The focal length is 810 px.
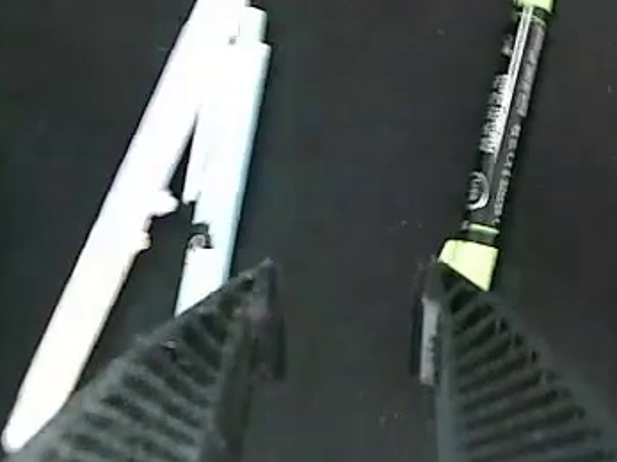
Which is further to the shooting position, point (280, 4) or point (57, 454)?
point (280, 4)

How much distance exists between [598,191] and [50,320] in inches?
6.67

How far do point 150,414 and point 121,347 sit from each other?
14.4 cm

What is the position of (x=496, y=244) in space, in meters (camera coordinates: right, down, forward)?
(0.057, 0.004, 0.244)

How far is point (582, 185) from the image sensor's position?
248 millimetres

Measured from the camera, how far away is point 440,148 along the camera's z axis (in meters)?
0.246

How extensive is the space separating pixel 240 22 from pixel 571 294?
13.1 cm

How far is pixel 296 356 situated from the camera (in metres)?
0.242

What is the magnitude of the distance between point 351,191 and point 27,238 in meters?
0.096

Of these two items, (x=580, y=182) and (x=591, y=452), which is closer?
(x=591, y=452)

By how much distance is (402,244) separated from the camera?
0.245 meters

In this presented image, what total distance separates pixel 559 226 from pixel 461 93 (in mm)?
51

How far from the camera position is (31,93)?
0.242m

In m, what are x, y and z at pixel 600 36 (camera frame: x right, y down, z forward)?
(0.093, -0.062, 0.250)

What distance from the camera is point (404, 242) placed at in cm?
24.5

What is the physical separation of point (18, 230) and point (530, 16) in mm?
166

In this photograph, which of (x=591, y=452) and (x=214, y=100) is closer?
(x=591, y=452)

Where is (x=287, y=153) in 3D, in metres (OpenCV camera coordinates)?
(-0.007, -0.024, 0.244)

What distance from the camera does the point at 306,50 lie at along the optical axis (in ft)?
0.808

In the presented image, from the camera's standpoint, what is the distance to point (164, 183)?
237 mm

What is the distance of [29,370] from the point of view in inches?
9.38
